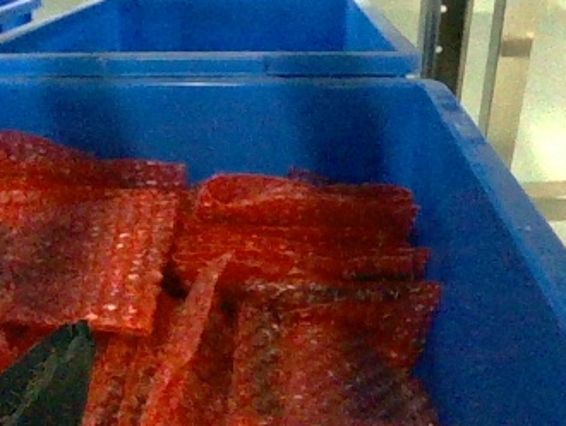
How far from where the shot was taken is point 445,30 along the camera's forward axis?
0.751 metres

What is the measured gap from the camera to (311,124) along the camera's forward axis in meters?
0.496

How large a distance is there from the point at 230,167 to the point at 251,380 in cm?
21.5

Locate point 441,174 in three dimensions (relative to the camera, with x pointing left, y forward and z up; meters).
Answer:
(-0.090, 0.389, 0.022)

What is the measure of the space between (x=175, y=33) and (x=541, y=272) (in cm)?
78.1

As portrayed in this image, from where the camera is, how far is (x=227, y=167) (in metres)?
0.511

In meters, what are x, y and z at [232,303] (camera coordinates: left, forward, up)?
(0.027, 0.381, -0.049)

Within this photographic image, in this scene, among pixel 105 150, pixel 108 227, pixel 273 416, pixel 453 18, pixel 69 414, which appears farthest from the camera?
pixel 453 18

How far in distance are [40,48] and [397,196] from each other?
395 mm

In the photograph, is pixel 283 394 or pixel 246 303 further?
pixel 246 303

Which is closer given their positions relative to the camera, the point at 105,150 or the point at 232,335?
the point at 232,335

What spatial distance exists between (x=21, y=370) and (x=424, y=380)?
34.4cm

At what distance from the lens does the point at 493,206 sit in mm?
290

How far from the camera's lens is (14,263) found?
1.279 feet

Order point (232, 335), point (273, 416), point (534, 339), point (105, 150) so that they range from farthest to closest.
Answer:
point (105, 150)
point (232, 335)
point (273, 416)
point (534, 339)

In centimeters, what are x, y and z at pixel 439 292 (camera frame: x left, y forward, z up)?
(-8.8, 38.5, -4.4)

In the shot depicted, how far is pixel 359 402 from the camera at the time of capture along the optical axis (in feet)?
1.121

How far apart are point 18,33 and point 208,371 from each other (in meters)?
0.426

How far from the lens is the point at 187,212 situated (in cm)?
44.1

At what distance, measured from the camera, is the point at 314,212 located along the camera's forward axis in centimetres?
41.6

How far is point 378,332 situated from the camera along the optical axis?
1.310 feet

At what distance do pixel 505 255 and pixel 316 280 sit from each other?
148 mm

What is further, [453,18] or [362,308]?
[453,18]
